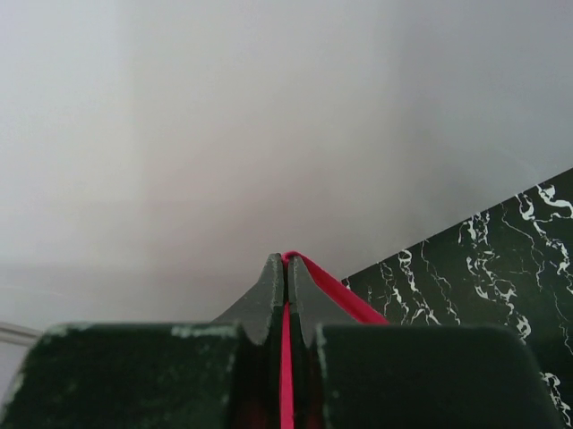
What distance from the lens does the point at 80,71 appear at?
36.4 cm

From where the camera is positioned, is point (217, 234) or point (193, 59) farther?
point (217, 234)

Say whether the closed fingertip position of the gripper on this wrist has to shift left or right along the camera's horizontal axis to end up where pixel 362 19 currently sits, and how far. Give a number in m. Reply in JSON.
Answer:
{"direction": "right", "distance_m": 0.075}

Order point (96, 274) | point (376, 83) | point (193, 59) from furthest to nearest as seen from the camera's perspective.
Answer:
point (96, 274)
point (376, 83)
point (193, 59)

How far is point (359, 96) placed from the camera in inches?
16.67

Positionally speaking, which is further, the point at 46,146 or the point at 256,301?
the point at 46,146

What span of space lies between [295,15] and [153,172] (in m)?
0.27

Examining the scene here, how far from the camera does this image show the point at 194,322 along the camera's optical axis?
2.743 feet

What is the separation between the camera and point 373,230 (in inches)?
24.98

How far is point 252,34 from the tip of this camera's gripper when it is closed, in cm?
29.5

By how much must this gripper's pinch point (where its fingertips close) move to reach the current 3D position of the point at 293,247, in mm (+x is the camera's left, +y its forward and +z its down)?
(-7, 497, 34)

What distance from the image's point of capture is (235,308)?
0.09 m

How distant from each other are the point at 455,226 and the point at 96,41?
60.9cm

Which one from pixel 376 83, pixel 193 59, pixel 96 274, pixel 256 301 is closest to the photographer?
pixel 256 301

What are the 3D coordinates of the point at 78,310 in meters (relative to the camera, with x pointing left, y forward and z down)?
(0.450, 0.738, 0.197)

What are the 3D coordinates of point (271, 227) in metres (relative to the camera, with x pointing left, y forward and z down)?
(0.031, 0.595, 0.015)

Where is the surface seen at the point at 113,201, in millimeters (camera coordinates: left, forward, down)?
(259, 510, -25)

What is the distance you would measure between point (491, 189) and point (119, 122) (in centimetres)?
57.1

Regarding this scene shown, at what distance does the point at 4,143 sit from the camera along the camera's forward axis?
1.376 ft

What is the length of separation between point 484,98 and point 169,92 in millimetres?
389

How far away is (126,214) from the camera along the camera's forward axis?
0.53m

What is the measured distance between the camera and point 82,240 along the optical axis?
0.57 metres

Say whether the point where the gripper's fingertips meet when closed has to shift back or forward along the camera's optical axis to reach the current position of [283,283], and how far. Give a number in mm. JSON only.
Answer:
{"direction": "back", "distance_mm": 38}

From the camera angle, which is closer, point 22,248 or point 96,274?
point 22,248

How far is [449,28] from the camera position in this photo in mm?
371

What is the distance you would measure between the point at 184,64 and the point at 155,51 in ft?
0.10

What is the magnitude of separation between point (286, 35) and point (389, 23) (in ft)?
0.36
